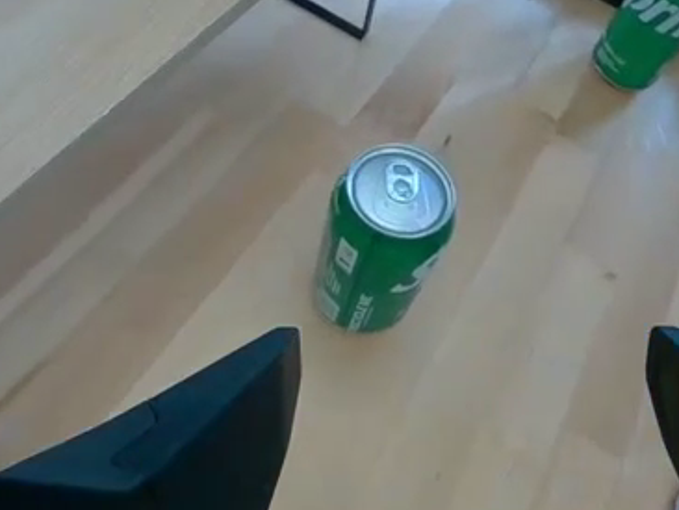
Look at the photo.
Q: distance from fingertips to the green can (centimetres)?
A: roughly 17.7 centimeters
